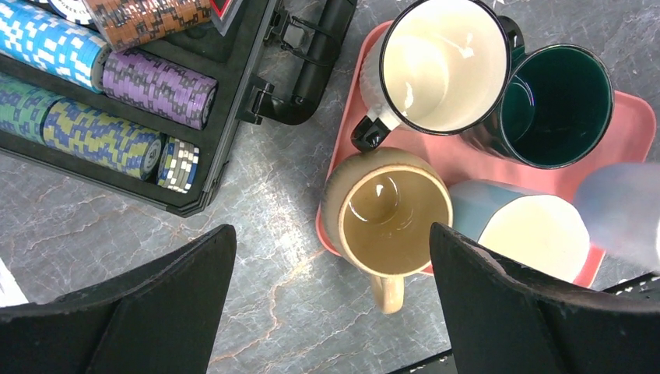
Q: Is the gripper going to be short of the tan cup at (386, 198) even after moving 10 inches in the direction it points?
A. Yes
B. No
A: B
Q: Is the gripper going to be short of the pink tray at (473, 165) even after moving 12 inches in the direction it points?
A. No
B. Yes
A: A
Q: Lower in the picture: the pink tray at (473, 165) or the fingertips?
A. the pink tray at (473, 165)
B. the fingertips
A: B
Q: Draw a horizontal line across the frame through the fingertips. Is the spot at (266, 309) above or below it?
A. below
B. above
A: A
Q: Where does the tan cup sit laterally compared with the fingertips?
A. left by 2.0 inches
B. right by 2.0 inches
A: B
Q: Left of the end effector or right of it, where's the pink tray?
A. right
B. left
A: A
